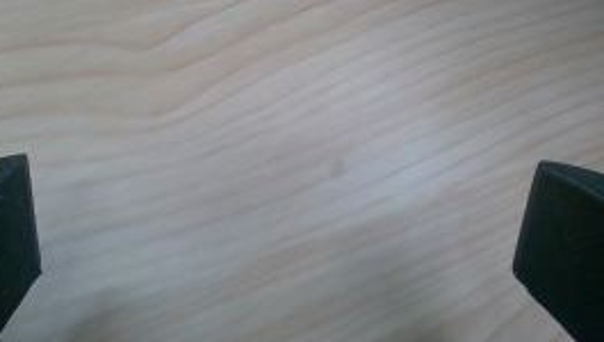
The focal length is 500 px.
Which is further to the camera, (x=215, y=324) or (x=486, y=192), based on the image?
(x=486, y=192)

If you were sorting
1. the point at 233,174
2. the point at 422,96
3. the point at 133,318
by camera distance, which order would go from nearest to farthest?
the point at 133,318
the point at 233,174
the point at 422,96

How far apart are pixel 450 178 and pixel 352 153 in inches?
1.02

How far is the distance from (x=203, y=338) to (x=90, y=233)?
0.04m

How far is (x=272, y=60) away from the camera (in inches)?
5.81

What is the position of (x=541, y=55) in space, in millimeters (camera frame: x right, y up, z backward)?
(73, 36, -163)

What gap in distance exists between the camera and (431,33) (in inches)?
6.36

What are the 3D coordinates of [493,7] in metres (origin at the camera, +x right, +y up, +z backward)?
(0.062, 0.054, -0.171)

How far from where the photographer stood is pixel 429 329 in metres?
0.12

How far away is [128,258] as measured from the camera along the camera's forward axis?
0.369 feet

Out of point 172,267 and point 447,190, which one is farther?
point 447,190

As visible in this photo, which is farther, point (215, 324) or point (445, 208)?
point (445, 208)

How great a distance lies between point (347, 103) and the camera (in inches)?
5.64

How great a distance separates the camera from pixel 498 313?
0.394 feet

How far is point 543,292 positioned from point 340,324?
0.138ft

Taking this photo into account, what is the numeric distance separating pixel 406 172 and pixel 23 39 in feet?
0.39

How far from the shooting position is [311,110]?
14.0 centimetres

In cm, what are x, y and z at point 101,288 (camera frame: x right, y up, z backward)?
(-4.6, -2.7, -10.8)

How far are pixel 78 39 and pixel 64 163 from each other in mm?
43

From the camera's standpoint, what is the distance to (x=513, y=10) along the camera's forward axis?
17.2 centimetres

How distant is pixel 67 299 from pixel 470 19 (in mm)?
145

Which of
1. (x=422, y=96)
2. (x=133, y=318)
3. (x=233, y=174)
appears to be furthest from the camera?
(x=422, y=96)

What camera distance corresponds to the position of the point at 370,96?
14.6 centimetres
